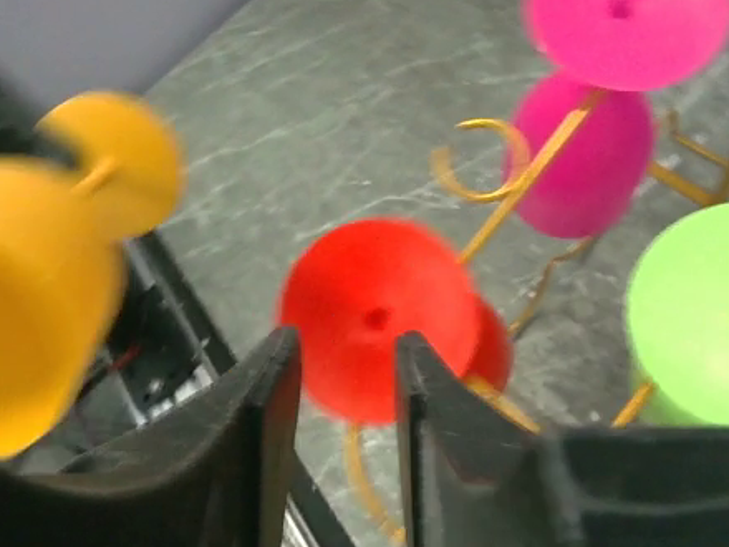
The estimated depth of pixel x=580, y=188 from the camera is 333 millimeters.
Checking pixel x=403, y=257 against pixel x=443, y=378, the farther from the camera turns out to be pixel x=403, y=257.
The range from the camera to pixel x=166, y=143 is 320 millimeters.
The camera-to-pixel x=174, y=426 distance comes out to 89 millimeters.
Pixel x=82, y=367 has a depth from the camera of 190 millimeters.
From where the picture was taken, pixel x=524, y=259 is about 578 millimeters away.
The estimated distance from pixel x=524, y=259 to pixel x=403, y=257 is 363 millimeters.
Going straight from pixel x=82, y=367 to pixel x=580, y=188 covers 251 millimeters.
